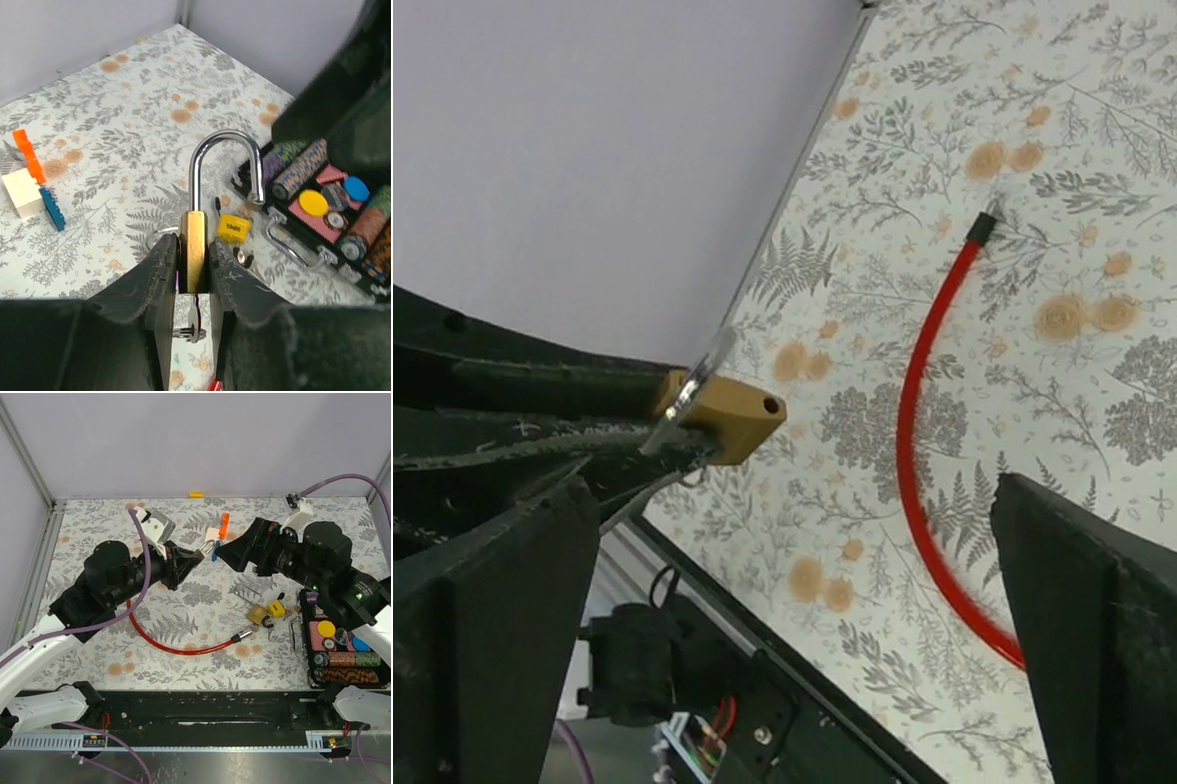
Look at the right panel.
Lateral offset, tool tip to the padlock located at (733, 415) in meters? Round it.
Left by 0.02 metres.
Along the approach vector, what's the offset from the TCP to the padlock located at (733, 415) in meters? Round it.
Around 0.04 metres.
